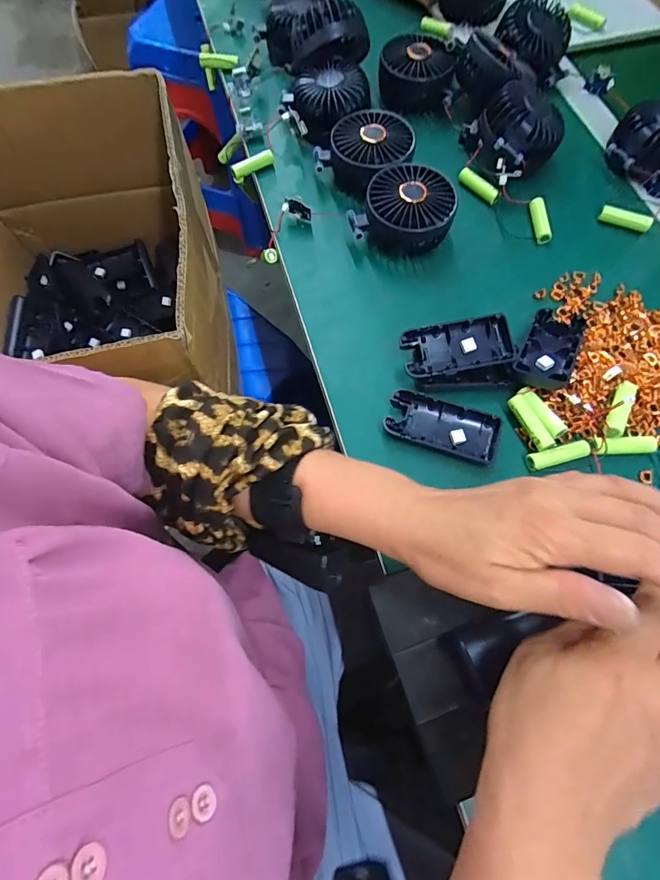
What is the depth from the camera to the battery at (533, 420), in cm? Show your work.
Opposite edges: (511, 397), (548, 448)
Actual size parallel to the image plane ≈ 5.3 cm
Size in pixels = √((548 − 511)² + (448 − 397)²) = 63 px
Focal length ≈ 420 px
Depth = focal length × actual size / size in pixels = 420 × 5.3 / 63 = 35.3 cm
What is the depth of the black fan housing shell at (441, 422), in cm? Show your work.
Opposite edges: (386, 417), (495, 449)
Actual size parallel to the image plane ≈ 9.7 cm
Size in pixels = √((495 − 386)² + (449 − 417)²) = 114 px
Depth = focal length × actual size / size in pixels = 420 × 9.7 / 114 = 35.7 cm
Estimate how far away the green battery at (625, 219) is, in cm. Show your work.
Opposite edges: (600, 212), (651, 226)
Actual size parallel to the image plane ≈ 5.5 cm
Size in pixels = √((651 − 600)² + (226 − 212)²) = 53 px
Depth = focal length × actual size / size in pixels = 420 × 5.5 / 53 = 43.6 cm
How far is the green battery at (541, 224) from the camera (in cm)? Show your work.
Opposite edges: (534, 198), (545, 244)
Actual size parallel to the image plane ≈ 4.9 cm
Size in pixels = √((545 − 534)² + (244 − 198)²) = 47 px
Depth = focal length × actual size / size in pixels = 420 × 4.9 / 47 = 43.8 cm
